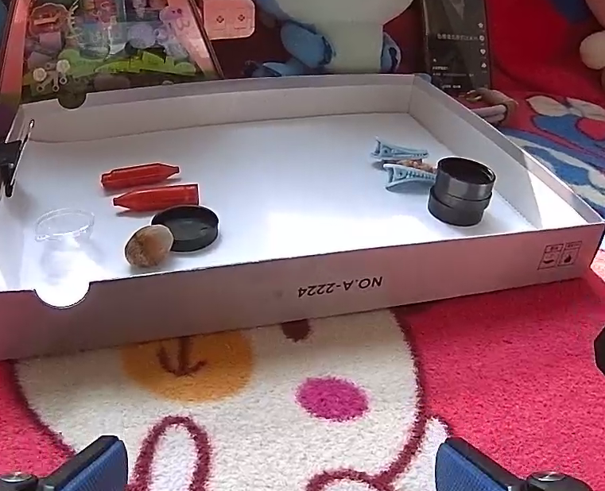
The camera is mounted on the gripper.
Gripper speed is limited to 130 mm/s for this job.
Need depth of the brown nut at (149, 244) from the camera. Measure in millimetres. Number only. 264
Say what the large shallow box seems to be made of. It seems to be made of cardboard.
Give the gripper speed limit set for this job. The gripper speed limit is 130 mm/s.
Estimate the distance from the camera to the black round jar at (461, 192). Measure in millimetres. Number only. 319
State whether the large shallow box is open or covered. It is open, with its inside in plain view.
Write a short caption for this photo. A shallow white box holding a few small objects sits on a colourful cartoon-patterned rug.
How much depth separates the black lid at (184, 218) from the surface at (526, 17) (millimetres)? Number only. 264
